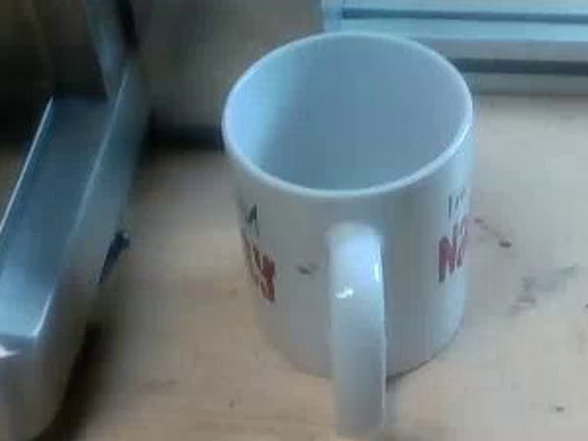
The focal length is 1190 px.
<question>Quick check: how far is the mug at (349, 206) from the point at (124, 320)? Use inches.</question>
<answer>Roughly 5.2 in</answer>
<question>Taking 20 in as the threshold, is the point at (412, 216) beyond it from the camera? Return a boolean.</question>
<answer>False</answer>
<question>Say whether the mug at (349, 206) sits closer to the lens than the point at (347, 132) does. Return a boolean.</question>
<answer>True</answer>
